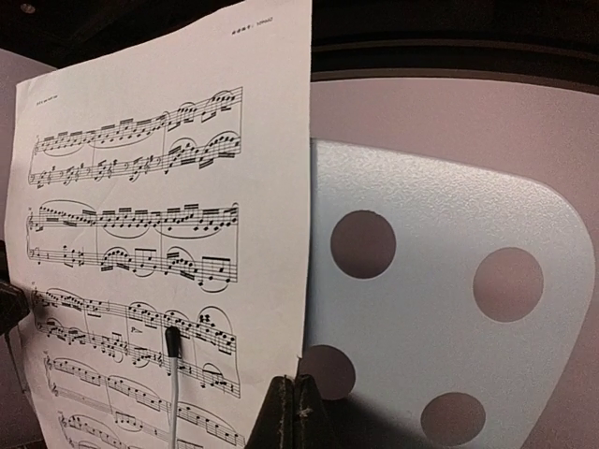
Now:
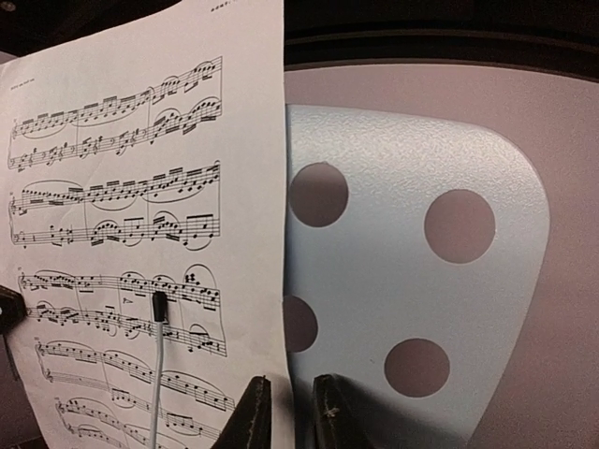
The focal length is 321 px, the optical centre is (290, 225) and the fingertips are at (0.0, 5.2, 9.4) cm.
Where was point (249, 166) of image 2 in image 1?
[268, 211]
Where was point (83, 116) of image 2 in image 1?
[100, 137]
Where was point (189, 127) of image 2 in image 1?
[206, 161]
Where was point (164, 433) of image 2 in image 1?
out of view
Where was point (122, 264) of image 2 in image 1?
[131, 293]
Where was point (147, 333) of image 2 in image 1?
[157, 364]
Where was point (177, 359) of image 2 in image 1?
[188, 392]
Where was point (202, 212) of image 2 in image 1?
[219, 255]
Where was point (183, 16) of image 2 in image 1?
[202, 37]
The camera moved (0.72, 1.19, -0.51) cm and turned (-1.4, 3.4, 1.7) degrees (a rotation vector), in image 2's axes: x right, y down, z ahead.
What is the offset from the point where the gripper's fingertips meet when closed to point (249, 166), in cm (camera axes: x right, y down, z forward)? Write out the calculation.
Match in image 1: (268, 211)
Lens distortion: small
Corrected for the turn = (268, 211) rotated by (1.4, -3.4, -1.7) degrees = (248, 204)
Disparity in y = 204 - 166 = 38 px
Pixels from centre = 204 - 225 = -21 px
Depth = (focal length * move down - pixels from centre * move ahead) / disparity = (321 * 1.19 - (-21) * (-0.51)) / 38 = (381.99 - 10.71) / 38 = 371.28 / 38 = 9.8 cm
Right of the camera = (x - centre x) * depth / focal length = (249 - 290) * 9.8 / 321 = -1.3 cm
Down from the camera = (y - centre y) * depth / focal length = (166 - 225) * 9.8 / 321 = -1.8 cm
Offset = (right, down, depth) - fingertips = (-1.3, -1.8, 9.8) - (0.0, 5.2, 9.4) = (-1.3, -7.0, 0.4) cm
Would the fingertips close on that exact spot? no
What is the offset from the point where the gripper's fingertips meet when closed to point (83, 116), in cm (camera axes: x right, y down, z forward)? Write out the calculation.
Match in image 1: (100, 137)
Lens distortion: too large to triangulate
Estimated depth: about 14.2 cm
Right of the camera: about -11.2 cm
Down from the camera: about -5.9 cm
Offset = (right, down, depth) - fingertips = (-11.2, -5.9, 14.2) - (0.0, 5.2, 9.4) = (-11.2, -11.1, 4.8) cm
Would the fingertips close on that exact spot? no
